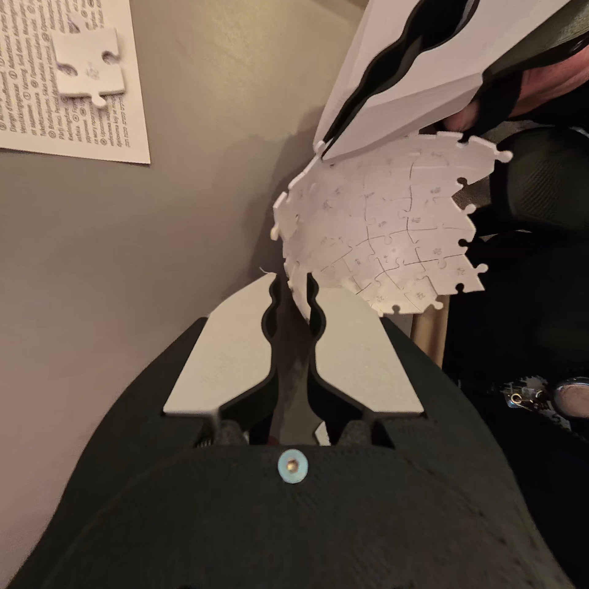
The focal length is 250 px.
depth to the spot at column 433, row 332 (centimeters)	24.8
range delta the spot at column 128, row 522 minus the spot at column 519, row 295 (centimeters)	-16.4
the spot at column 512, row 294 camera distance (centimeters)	21.0
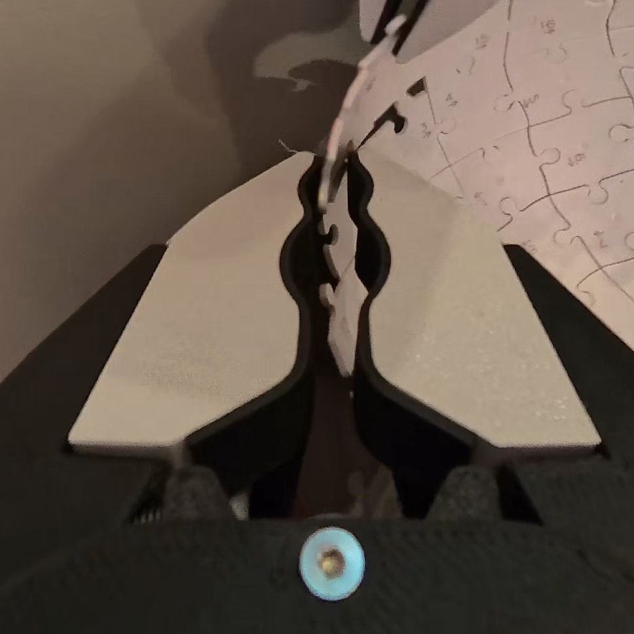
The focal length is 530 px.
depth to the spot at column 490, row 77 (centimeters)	12.8
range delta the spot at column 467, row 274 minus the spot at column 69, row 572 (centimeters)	3.2
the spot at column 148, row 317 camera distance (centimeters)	8.2
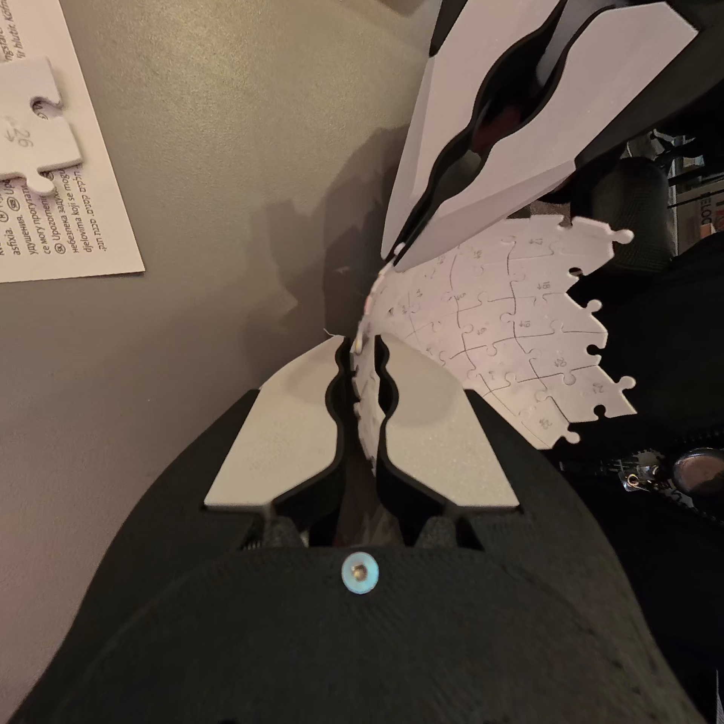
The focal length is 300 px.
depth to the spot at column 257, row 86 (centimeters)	12.8
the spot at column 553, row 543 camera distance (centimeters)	5.6
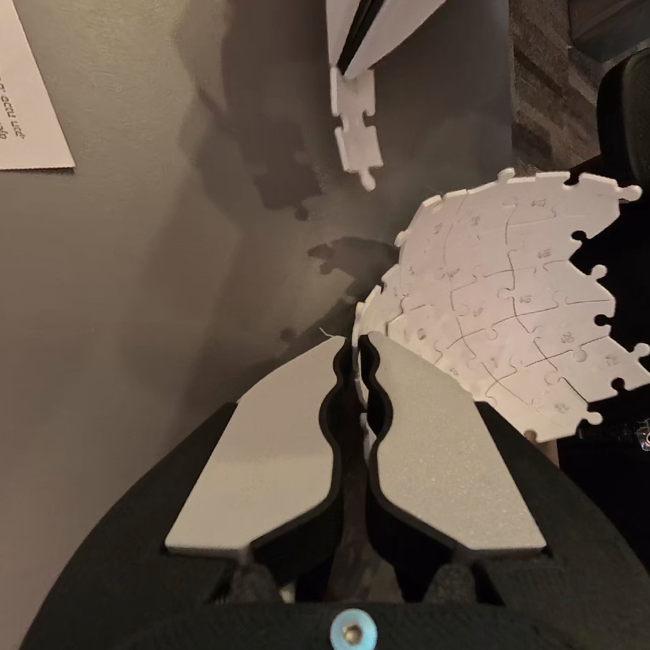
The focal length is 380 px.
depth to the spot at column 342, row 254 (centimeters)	16.4
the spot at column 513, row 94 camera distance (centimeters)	159.8
